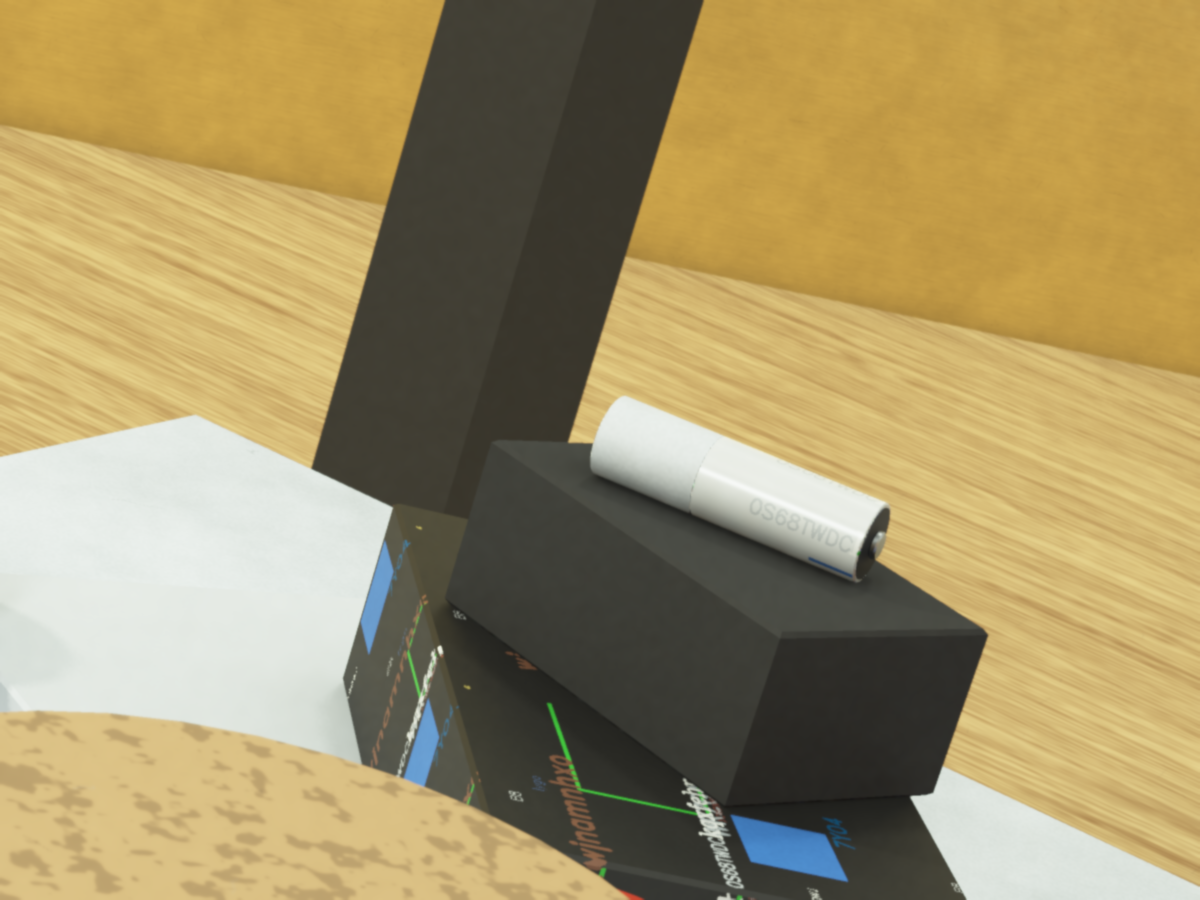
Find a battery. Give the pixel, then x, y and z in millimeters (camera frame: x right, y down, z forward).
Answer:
(740, 488), at (23, 6, 597)

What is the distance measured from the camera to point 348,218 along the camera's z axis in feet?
12.10

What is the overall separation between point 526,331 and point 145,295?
4.172 feet

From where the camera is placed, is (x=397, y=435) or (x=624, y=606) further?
(x=397, y=435)

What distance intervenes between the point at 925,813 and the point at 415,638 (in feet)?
0.62

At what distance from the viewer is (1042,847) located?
0.78 meters

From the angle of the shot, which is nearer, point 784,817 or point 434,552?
point 784,817

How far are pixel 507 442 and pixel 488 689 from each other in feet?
0.16

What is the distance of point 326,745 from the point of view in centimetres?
64.8

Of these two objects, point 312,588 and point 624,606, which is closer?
point 624,606

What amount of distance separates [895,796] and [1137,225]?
11.504ft

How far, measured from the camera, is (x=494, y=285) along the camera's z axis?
196.6 cm

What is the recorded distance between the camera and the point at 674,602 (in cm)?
58.1

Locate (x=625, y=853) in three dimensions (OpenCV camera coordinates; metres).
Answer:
(0.004, 0.061, 0.544)

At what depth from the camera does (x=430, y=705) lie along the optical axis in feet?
1.96

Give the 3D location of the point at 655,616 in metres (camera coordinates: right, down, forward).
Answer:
(0.009, 0.027, 0.584)

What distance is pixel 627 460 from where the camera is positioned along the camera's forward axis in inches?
23.78

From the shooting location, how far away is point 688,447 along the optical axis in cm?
60.1
